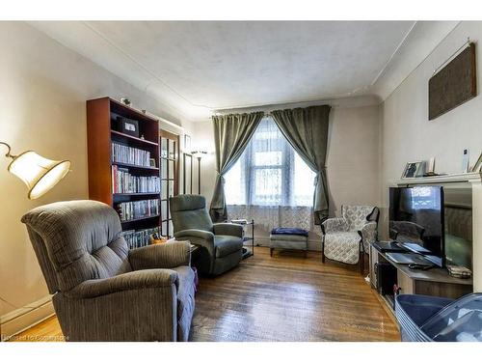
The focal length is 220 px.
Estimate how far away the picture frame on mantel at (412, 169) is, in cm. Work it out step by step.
Edge pixels: (403, 170), (426, 168)
True size ~ 25.4 cm
Apparent size = sqrt((426 - 403)**2 + (170 - 168)**2) = 23 px
Depth = focal length * true size / apparent size = 220 * 25.4 / 23 = 243.0 cm
